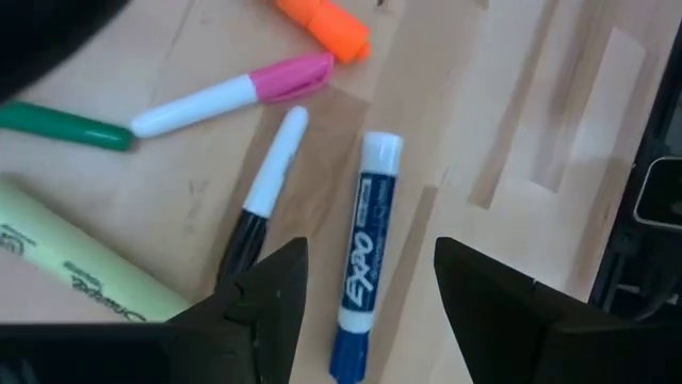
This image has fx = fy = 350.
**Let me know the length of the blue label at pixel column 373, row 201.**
Estimated 0.063 metres.

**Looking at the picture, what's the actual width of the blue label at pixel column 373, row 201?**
0.016 metres or so.

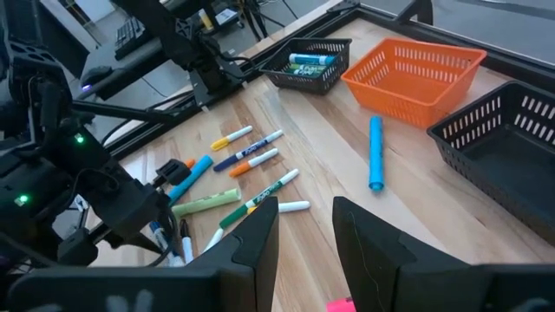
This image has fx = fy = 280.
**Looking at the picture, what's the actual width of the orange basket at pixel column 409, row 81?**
0.165 metres or so.

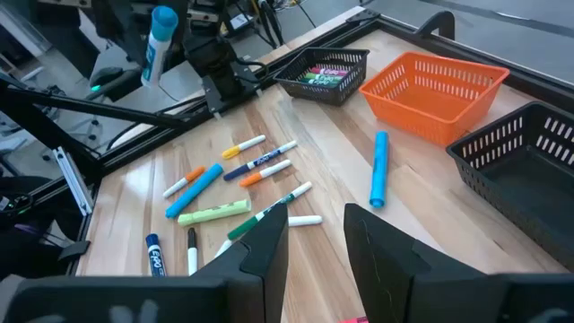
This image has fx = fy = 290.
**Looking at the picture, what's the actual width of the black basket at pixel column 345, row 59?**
0.169 metres or so.

